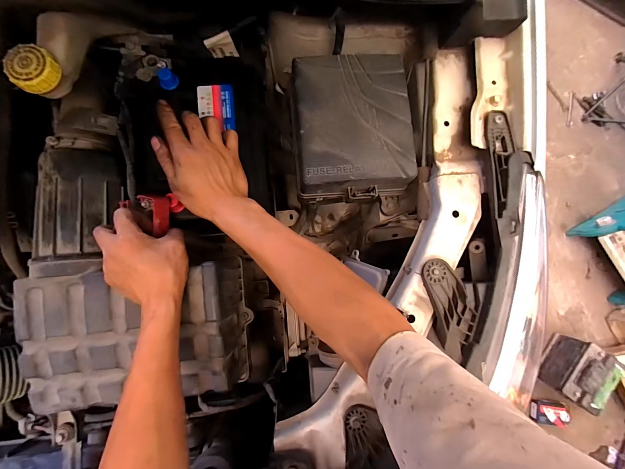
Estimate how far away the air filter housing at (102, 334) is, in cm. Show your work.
Edges: (16, 339), (253, 316)
Physical size: about 34.5 cm
Size in pixels = sqrt((253 - 16)^2 + (339 - 316)^2) = 238 px
Focal length: about 290 px
Depth = focal length * physical size / size in pixels = 290 * 34.5 / 238 = 42.0 cm
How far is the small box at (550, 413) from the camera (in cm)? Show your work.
Edges: (529, 410), (570, 416)
Physical size: about 18.5 cm
Size in pixels = sqrt((570 - 529)^2 + (416 - 410)^2) = 41 px
Depth = focal length * physical size / size in pixels = 290 * 18.5 / 41 = 130.9 cm
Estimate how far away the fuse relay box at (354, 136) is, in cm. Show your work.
Edges: (354, 54), (354, 200)
Physical size: about 20.8 cm
Size in pixels = 200 - 54 = 146 px
Depth = focal length * physical size / size in pixels = 290 * 20.8 / 146 = 41.3 cm
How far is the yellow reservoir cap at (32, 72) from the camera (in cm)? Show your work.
Edges: (3, 70), (62, 70)
Physical size: about 6.9 cm
Size in pixels = 62 - 3 = 59 px
Depth = focal length * physical size / size in pixels = 290 * 6.9 / 59 = 33.9 cm
